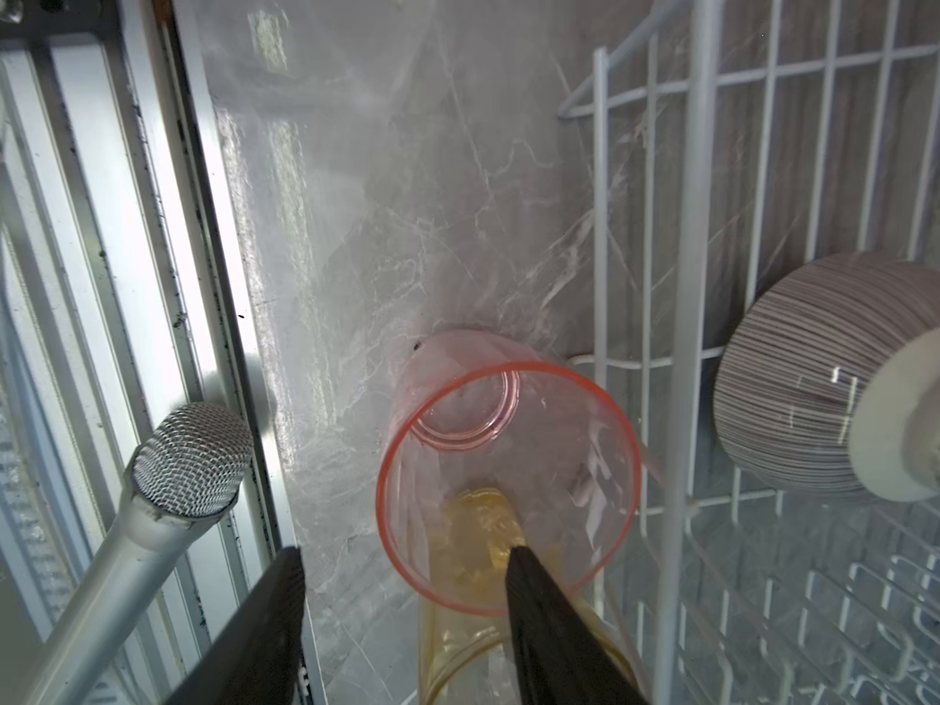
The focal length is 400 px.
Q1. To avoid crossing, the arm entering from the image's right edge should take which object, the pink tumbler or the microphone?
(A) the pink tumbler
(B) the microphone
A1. (A) the pink tumbler

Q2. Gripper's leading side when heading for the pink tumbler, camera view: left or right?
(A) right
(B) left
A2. (A) right

